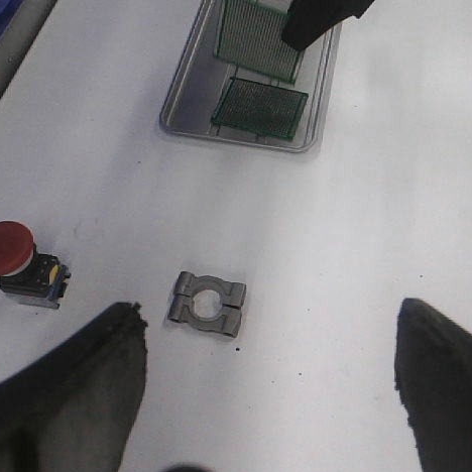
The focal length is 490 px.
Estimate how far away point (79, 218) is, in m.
0.417
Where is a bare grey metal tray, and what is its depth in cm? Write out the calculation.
Location: (201, 78)
Endpoints: (179, 63), (328, 95)
Apparent span = √((328 - 179)² + (95 - 63)²) = 152 px
Real span ≈ 15.1 cm
Depth = focal length · real span / apparent span = 490 · 15.1 / 152 = 48.7 cm
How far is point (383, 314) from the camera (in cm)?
37.4
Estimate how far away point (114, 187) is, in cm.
43.2
